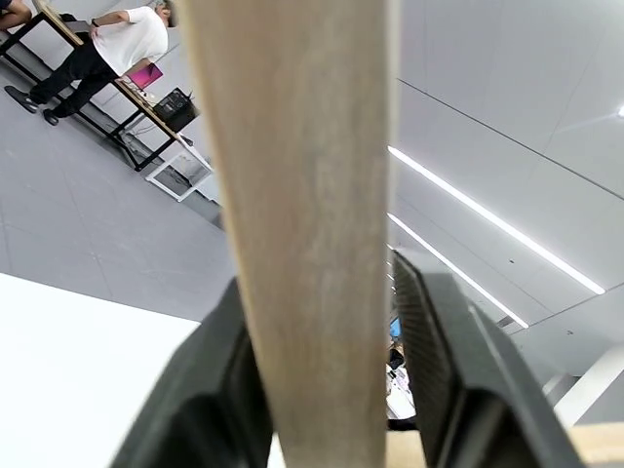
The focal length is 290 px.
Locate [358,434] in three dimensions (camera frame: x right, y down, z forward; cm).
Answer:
(0.7, 4.2, 6.7)

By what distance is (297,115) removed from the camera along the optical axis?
4.2cm

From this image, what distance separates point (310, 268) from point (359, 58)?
32 mm

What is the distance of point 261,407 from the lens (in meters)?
0.064

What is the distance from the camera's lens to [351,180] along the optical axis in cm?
4.6

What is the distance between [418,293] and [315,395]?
0.032 m

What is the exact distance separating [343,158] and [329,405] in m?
0.051

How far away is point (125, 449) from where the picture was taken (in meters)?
0.047

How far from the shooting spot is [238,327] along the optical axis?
6.2 cm

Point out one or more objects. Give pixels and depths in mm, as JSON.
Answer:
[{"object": "crossbar", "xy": [303, 195], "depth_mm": 46}]

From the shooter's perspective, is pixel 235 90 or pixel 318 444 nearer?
pixel 235 90

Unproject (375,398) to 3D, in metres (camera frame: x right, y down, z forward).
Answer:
(0.011, 0.032, 0.063)

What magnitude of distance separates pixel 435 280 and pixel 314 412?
4.1cm

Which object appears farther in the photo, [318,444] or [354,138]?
[318,444]

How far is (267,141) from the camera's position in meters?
0.043

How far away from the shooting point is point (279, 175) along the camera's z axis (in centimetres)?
4.5

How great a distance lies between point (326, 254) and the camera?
5.0cm
